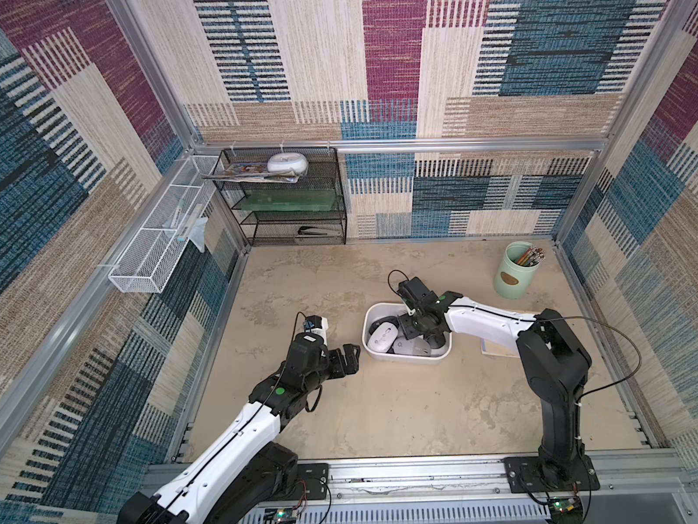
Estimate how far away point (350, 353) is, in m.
0.746
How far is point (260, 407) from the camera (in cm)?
53.9
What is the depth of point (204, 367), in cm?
98.5
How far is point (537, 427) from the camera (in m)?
0.822
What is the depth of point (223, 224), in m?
1.142
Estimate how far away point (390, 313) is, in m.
0.993
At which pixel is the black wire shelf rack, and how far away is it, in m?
(268, 218), 1.171 m
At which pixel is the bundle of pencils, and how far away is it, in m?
(533, 256), 0.939 m
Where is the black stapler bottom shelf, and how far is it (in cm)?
(315, 231), 110.5 cm
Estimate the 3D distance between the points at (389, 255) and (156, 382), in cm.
76.1
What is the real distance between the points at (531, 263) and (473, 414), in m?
0.439
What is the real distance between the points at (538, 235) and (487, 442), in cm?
79.6
